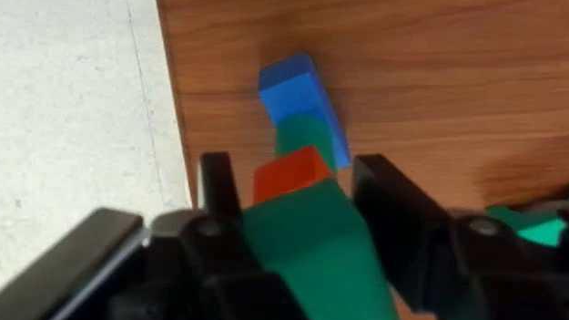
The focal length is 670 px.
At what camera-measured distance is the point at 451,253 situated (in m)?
0.128

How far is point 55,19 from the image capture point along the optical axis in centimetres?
110.6

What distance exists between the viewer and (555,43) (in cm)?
36.0

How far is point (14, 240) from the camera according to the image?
53.07 inches

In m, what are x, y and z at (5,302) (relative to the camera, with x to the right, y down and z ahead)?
(-0.043, 0.022, 0.099)

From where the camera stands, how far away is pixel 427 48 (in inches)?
14.25

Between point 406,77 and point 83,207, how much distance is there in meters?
1.046

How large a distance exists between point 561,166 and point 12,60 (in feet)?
3.290

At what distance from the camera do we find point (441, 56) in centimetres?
36.4

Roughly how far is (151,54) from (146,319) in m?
1.059

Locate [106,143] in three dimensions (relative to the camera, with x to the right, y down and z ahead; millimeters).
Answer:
(-335, -30, 1224)

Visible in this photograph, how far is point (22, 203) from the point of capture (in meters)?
1.299

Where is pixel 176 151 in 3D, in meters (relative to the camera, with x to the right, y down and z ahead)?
(-0.202, -0.015, 1.230)

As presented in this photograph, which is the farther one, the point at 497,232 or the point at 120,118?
the point at 120,118

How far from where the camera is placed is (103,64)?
1.145 m

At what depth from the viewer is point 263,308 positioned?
0.098 meters

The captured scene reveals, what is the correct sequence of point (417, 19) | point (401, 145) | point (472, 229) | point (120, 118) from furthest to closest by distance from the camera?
point (120, 118) > point (401, 145) > point (417, 19) > point (472, 229)

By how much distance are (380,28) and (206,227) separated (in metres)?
0.254

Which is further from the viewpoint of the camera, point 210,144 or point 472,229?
point 210,144

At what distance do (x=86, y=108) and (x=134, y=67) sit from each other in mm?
128

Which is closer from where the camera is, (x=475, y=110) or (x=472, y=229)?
(x=472, y=229)

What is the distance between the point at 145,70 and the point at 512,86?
86.7 centimetres

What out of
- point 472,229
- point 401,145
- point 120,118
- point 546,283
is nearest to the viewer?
point 546,283
